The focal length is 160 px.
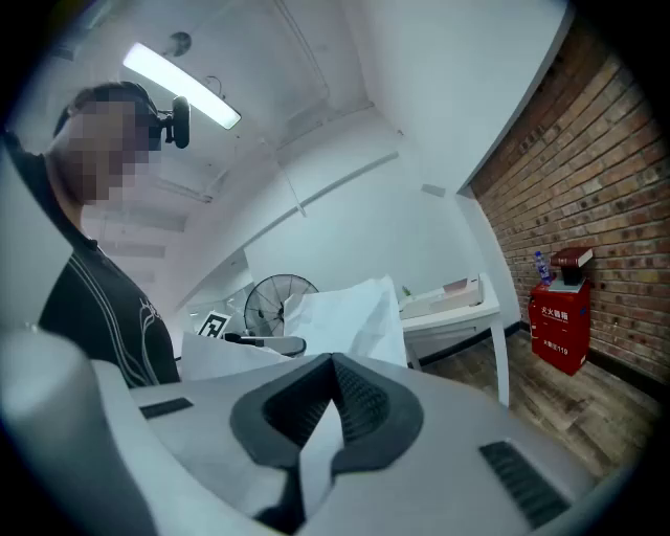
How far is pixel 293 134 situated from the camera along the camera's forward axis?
167.9 centimetres

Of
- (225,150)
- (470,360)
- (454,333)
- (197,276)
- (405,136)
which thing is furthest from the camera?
(197,276)

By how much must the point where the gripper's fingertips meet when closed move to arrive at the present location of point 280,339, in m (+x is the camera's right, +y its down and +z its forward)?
(-0.084, 0.060, 0.130)

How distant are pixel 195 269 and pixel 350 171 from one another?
3.05 metres

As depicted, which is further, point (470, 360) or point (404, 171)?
point (404, 171)

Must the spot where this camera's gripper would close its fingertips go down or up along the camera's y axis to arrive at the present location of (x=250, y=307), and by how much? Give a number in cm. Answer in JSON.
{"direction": "down", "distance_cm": 29.0}

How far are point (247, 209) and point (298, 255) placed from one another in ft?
3.46

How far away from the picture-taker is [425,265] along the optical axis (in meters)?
1.33

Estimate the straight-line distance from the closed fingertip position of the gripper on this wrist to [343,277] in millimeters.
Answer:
1467

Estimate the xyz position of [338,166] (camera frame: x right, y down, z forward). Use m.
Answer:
(0.027, -1.113, 1.534)

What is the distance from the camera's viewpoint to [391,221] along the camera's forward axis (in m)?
1.43

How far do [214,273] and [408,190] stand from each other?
2.99 meters

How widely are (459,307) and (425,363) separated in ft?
3.86

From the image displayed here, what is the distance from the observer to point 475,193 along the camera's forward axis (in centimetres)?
100.9

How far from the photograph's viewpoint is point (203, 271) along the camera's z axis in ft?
7.40

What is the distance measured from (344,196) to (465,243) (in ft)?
4.16

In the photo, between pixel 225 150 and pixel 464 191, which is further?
pixel 225 150

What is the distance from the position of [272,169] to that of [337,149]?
2.942 feet

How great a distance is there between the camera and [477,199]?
1.02 m

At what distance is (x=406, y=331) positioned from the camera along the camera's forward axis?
2.299 ft

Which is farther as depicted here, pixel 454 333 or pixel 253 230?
pixel 253 230

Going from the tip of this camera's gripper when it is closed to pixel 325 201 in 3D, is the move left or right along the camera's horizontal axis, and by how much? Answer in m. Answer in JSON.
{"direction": "left", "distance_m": 0.114}

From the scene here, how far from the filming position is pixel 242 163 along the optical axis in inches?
75.09

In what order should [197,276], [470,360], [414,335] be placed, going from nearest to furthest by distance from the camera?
[414,335] → [470,360] → [197,276]

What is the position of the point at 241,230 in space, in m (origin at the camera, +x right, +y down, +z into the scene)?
(-1.307, -0.537, 1.958)

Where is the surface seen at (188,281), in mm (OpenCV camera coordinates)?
(-2900, 223, 2449)

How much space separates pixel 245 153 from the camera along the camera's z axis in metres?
1.75
